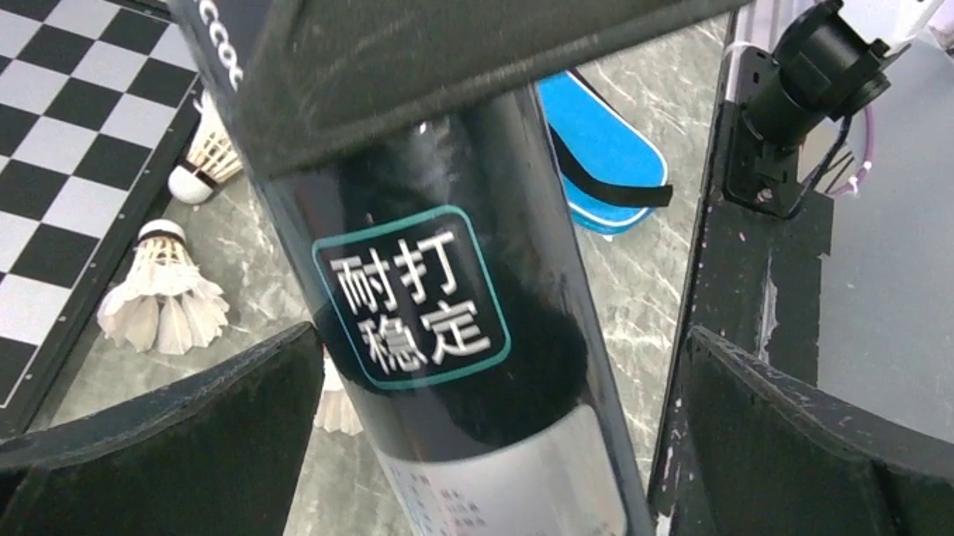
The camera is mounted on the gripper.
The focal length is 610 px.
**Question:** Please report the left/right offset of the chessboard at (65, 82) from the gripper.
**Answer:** left 31.0cm

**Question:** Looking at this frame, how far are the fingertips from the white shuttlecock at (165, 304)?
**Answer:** about 32.2cm

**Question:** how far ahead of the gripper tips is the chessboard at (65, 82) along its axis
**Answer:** about 27.0cm

